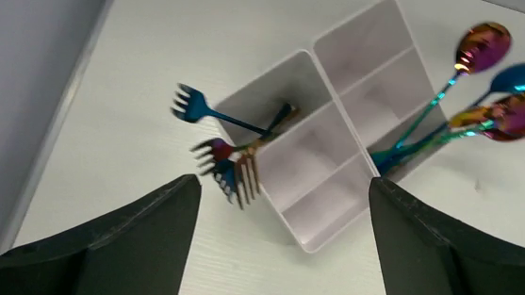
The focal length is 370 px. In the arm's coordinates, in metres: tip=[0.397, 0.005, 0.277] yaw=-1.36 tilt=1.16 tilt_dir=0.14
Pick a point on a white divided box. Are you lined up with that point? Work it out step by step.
White divided box: at (359, 90)
Where the gripper would land if it went straight down: (257, 220)
Offset right in the image ≈ 0.087 m
Offset up in the image ≈ 0.113 m
Image right, in the arm's axes = (cos(yaw), sin(yaw)) = (cos(-1.36), sin(-1.36)) = (0.209, -0.978)
Image up, in the arm's axes = (-sin(yaw), cos(yaw)) = (0.978, 0.209)
Move = offset right × image right + offset up × image up = 0.087 × (0.209, -0.978) + 0.113 × (0.978, 0.209) = (0.129, -0.061) m
New position = tip + move = (0.397, 0.005) + (0.129, -0.061) = (0.526, -0.056) m
Distance to move = √(0.129² + (-0.061)²) = 0.143 m
Lined up (within 0.02 m)? 0.143 ≥ 0.02, so no
